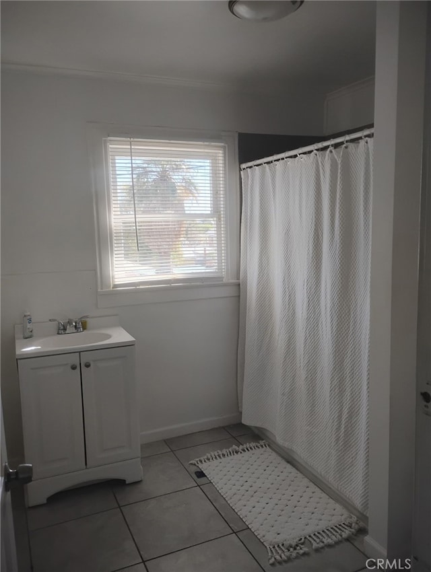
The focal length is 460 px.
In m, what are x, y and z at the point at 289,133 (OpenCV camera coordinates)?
(0.55, -1.13, 3.43)

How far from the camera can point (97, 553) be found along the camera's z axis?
2127 millimetres

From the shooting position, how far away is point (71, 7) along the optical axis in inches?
79.0

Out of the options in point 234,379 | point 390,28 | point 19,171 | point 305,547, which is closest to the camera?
point 390,28

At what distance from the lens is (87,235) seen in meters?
2.94

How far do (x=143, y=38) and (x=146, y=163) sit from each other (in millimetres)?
847

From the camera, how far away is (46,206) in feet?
9.22

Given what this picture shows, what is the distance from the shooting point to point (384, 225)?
186 cm

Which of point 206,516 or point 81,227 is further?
point 81,227

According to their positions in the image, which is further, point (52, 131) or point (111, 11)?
point (52, 131)

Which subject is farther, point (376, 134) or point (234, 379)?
point (234, 379)

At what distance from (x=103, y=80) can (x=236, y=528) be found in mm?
2673

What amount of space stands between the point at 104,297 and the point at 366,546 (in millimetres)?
2011

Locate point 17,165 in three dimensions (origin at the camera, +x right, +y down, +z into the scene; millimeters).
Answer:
(-1171, -710, 2723)

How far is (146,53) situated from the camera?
2.56 metres

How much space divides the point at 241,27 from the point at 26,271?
1809 millimetres

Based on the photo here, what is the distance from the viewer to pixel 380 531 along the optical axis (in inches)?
77.7

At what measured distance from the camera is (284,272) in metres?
2.78

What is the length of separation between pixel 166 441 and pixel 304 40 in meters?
2.65

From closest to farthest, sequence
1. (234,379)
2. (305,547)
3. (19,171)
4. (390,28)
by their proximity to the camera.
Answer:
1. (390,28)
2. (305,547)
3. (19,171)
4. (234,379)

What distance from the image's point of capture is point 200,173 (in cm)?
322

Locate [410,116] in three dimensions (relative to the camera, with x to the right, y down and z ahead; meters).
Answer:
(0.75, -0.66, 1.79)

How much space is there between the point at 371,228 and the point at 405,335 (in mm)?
474
